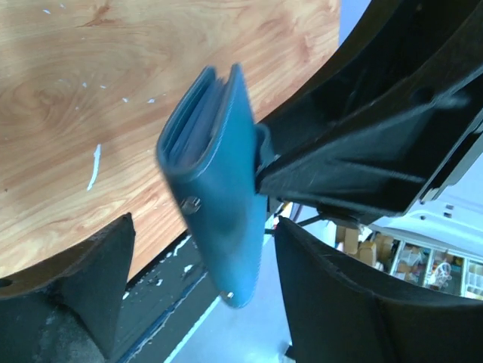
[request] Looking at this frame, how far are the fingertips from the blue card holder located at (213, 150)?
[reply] 4.9cm.
